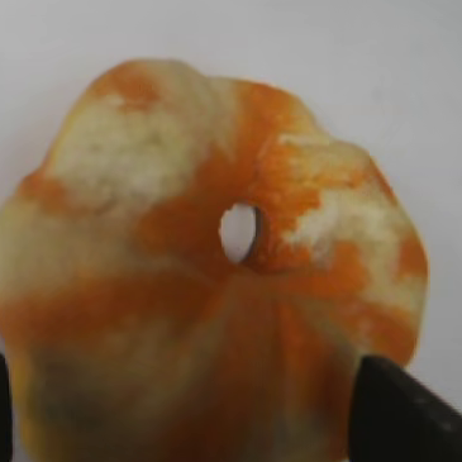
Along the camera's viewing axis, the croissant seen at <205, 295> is 11 centimeters out.
